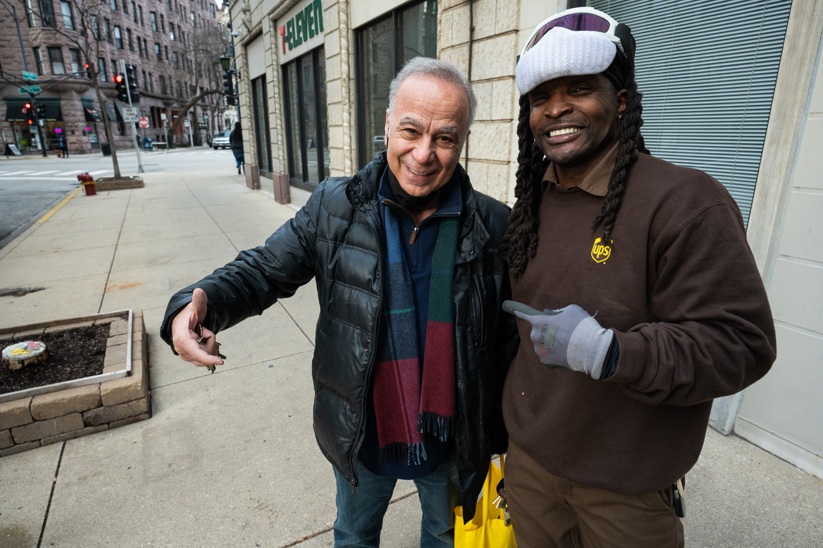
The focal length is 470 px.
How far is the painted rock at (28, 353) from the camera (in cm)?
323.8
